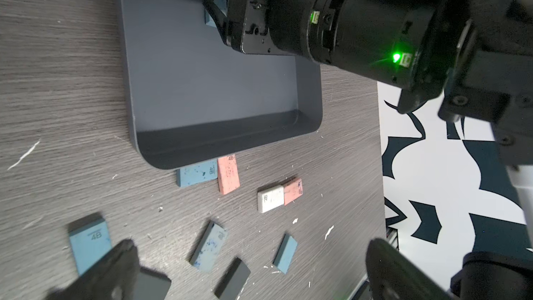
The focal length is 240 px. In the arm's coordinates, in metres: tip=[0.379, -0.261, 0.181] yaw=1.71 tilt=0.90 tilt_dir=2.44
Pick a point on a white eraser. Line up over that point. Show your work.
White eraser: pixel (271, 197)
Going straight down, the gripper lands at: (123, 191)
Error right in the image: about 0.188 m
Error up in the image: about -0.030 m
Image right, in the arm's axes = (cos(yaw), sin(yaw)) = (cos(1.71), sin(1.71)) = (-0.139, 0.990)
Image up, in the arm's axes = (-sin(yaw), cos(yaw)) = (-0.990, -0.139)
Move = error right * image right + error up * image up = 0.188 * (-0.139, 0.990) + (-0.030) * (-0.990, -0.139) = (0.004, 0.190) m
New position = tip + move = (0.379, -0.261) + (0.004, 0.190) = (0.383, -0.071) m
Distance to move = sqrt(0.004^2 + 0.190^2) = 0.190 m
Lined up before moving (within 0.02 m)? 0.190 >= 0.02, so no
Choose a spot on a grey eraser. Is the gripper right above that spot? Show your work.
Grey eraser: pixel (209, 246)
Going straight down, the gripper lands at: (123, 191)
Error right in the image: about 0.087 m
Error up in the image: about -0.065 m
Image right, in the arm's axes = (cos(yaw), sin(yaw)) = (cos(1.71), sin(1.71)) = (-0.139, 0.990)
Image up, in the arm's axes = (-sin(yaw), cos(yaw)) = (-0.990, -0.139)
Move = error right * image right + error up * image up = 0.087 * (-0.139, 0.990) + (-0.065) * (-0.990, -0.139) = (0.052, 0.095) m
New position = tip + move = (0.379, -0.261) + (0.052, 0.095) = (0.431, -0.166) m
Distance to move = sqrt(0.052^2 + 0.095^2) = 0.108 m
Lined up (within 0.02 m)? 0.108 >= 0.02, so no
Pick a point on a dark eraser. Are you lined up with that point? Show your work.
Dark eraser: pixel (233, 282)
Going straight down, the gripper lands at: (123, 191)
Error right in the image: about 0.122 m
Error up in the image: about -0.114 m
Image right, in the arm's axes = (cos(yaw), sin(yaw)) = (cos(1.71), sin(1.71)) = (-0.139, 0.990)
Image up, in the arm's axes = (-sin(yaw), cos(yaw)) = (-0.990, -0.139)
Move = error right * image right + error up * image up = 0.122 * (-0.139, 0.990) + (-0.114) * (-0.990, -0.139) = (0.096, 0.137) m
New position = tip + move = (0.379, -0.261) + (0.096, 0.137) = (0.475, -0.124) m
Distance to move = sqrt(0.096^2 + 0.137^2) = 0.167 m
Lined up (within 0.02 m)? 0.167 >= 0.02, so no
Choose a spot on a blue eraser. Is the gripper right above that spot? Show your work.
Blue eraser: pixel (288, 248)
Going straight down, the gripper lands at: (123, 191)
Error right in the image: about 0.229 m
Error up in the image: about -0.107 m
Image right, in the arm's axes = (cos(yaw), sin(yaw)) = (cos(1.71), sin(1.71)) = (-0.139, 0.990)
Image up, in the arm's axes = (-sin(yaw), cos(yaw)) = (-0.990, -0.139)
Move = error right * image right + error up * image up = 0.229 * (-0.139, 0.990) + (-0.107) * (-0.990, -0.139) = (0.074, 0.242) m
New position = tip + move = (0.379, -0.261) + (0.074, 0.242) = (0.453, -0.019) m
Distance to move = sqrt(0.074^2 + 0.242^2) = 0.253 m
Lined up (within 0.02 m)? 0.253 >= 0.02, so no
